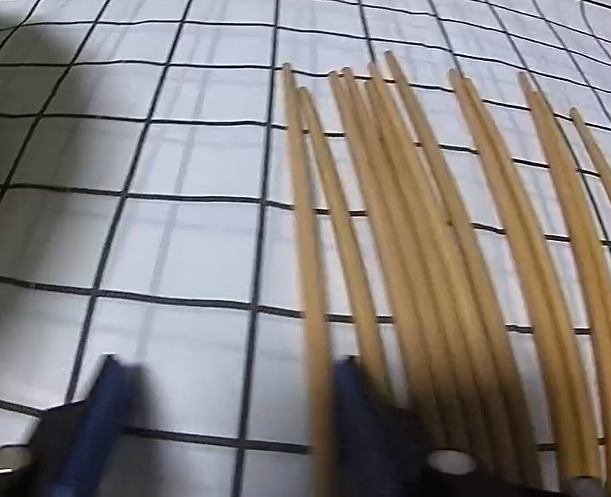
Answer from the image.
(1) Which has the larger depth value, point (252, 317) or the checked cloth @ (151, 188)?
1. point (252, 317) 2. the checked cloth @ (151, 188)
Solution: 2
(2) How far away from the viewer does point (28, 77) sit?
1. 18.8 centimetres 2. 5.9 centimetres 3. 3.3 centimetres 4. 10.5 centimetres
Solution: 1
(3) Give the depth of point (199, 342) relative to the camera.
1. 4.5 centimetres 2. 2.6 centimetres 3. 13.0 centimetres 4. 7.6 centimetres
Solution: 3
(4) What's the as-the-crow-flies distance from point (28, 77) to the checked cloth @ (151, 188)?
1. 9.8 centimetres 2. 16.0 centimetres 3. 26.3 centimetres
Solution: 1
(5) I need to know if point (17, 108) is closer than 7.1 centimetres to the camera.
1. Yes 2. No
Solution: 2
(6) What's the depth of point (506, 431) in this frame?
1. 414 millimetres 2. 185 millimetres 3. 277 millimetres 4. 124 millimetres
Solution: 4
